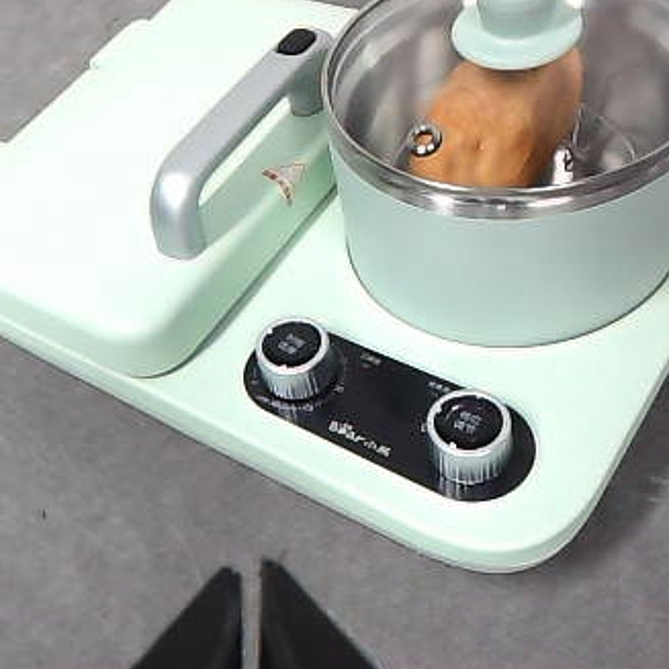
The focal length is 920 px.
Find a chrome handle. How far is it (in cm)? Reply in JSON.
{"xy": [219, 146], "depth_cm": 41.6}
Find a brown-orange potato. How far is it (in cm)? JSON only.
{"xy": [498, 115], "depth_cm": 37.4}
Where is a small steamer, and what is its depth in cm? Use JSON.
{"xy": [508, 236], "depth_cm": 34.9}
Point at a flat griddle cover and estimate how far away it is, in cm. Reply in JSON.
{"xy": [115, 193], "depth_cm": 46.2}
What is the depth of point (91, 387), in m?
0.506
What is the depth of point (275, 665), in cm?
10.0
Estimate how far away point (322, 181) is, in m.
0.467
